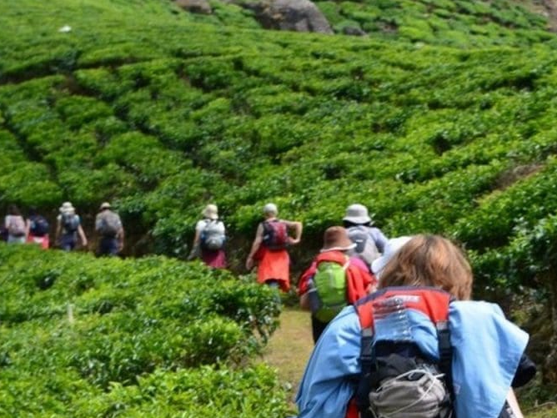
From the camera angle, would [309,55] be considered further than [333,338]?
Yes

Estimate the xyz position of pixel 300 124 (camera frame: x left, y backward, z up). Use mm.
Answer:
(-488, -22826, 1854)

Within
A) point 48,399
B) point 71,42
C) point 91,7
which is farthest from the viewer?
point 91,7

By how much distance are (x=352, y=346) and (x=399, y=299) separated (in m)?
0.25

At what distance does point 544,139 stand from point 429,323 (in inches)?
464

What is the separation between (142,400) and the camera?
6822mm

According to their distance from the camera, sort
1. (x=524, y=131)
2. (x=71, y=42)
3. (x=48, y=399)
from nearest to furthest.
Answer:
(x=48, y=399) → (x=524, y=131) → (x=71, y=42)

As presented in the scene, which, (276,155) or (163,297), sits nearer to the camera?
(163,297)

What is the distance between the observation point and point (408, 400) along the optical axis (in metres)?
3.62

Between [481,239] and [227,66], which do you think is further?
[227,66]

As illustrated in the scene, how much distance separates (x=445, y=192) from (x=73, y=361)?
24.8 ft

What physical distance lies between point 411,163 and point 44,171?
10.9m

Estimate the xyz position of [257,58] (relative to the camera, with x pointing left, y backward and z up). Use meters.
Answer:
(0.59, -28.70, 4.14)

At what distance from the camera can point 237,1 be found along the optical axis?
50411 millimetres

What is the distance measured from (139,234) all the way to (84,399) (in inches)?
552

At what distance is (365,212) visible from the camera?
1025 cm

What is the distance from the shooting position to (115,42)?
33073 millimetres

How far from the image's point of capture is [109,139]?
85.3 feet

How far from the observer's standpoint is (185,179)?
71.8 ft

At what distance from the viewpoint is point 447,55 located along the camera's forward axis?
27.0 m

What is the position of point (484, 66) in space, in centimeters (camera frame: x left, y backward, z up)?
(-472, -2369, 327)

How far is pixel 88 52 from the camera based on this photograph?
32.0 m

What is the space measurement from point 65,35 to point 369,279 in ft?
93.0
